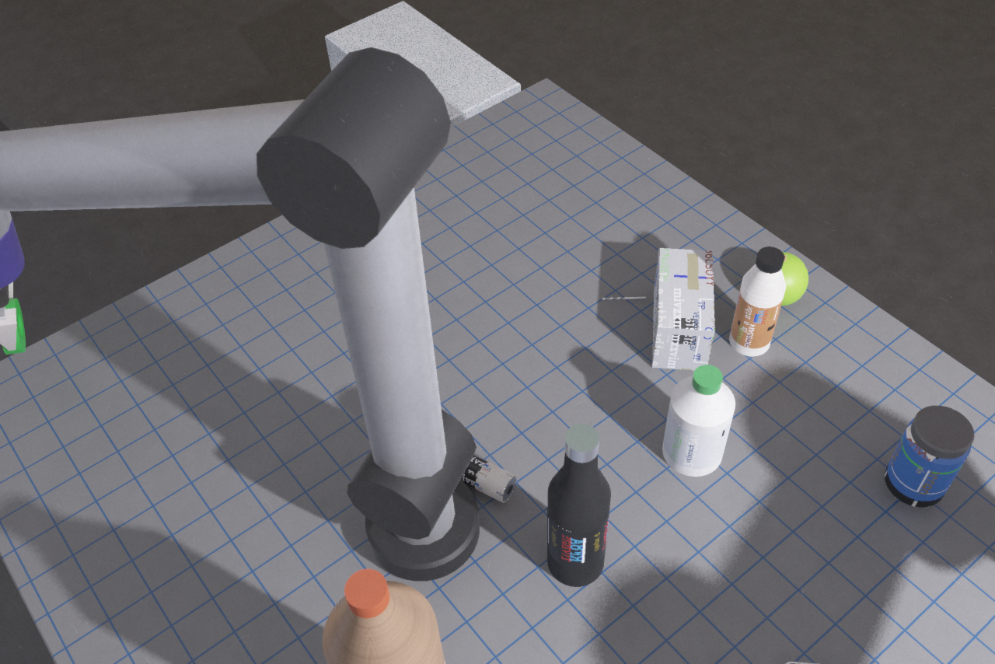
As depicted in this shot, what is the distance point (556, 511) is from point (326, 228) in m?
0.394

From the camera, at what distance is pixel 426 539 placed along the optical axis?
1.001 m

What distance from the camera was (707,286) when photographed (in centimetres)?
116.9

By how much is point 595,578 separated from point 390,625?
1.182 feet

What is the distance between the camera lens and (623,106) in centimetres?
285.5

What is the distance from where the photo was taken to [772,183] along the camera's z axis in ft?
8.590

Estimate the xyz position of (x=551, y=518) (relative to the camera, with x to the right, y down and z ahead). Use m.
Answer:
(0.052, 0.178, 0.933)

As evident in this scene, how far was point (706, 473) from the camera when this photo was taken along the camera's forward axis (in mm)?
1090

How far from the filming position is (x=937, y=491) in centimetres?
102.5

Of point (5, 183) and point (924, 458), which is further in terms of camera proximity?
point (924, 458)

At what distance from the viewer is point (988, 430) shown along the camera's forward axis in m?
1.115

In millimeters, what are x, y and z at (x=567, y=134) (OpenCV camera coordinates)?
(107, -302, 1487)

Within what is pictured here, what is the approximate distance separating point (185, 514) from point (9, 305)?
31.9 cm

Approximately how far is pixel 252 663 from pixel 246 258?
0.576 metres

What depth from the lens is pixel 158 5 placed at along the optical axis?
10.851 ft

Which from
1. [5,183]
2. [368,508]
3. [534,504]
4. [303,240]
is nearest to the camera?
[5,183]

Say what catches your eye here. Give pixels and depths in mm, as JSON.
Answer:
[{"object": "box", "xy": [683, 309], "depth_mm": 1147}, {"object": "jar", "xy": [929, 456], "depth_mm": 987}]
